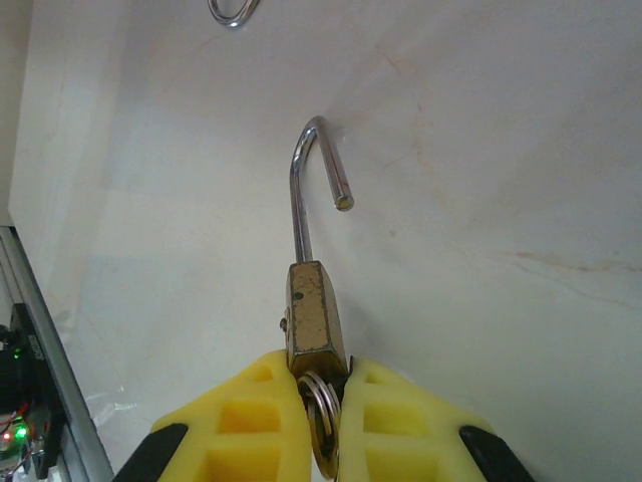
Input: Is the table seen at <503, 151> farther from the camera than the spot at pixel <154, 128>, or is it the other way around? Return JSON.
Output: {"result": "spot at pixel <154, 128>"}
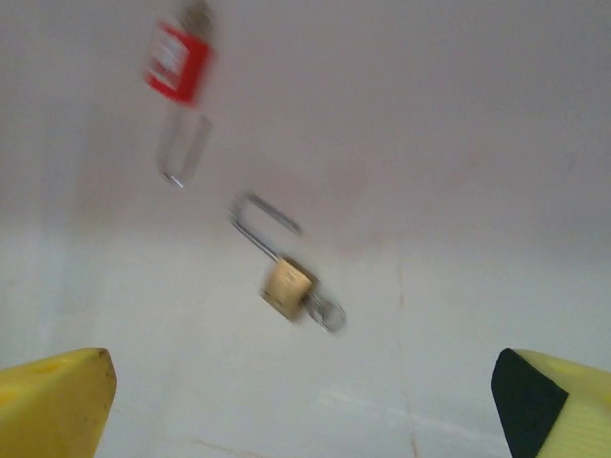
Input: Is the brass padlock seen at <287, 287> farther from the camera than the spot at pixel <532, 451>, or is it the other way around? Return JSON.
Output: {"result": "brass padlock seen at <287, 287>"}
